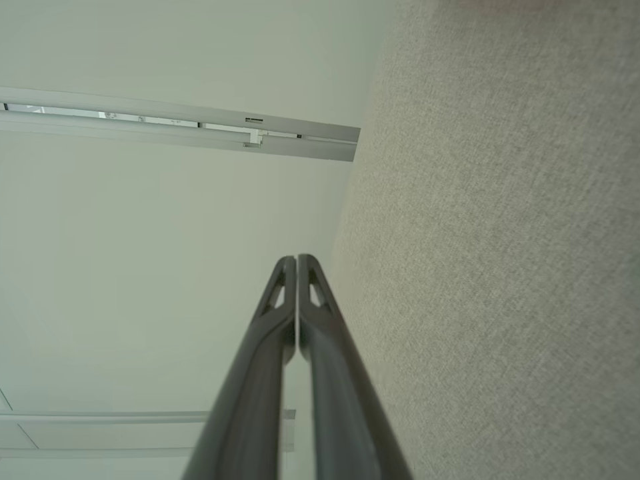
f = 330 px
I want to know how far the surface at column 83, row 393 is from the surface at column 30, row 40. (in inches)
40.0 inches

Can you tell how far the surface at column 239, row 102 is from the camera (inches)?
Around 25.4 inches.

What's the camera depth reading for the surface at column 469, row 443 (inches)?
That's 7.3 inches.

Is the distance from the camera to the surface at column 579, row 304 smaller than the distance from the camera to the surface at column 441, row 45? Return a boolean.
True

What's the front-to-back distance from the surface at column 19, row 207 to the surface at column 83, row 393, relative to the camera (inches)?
Estimated 13.2 inches.

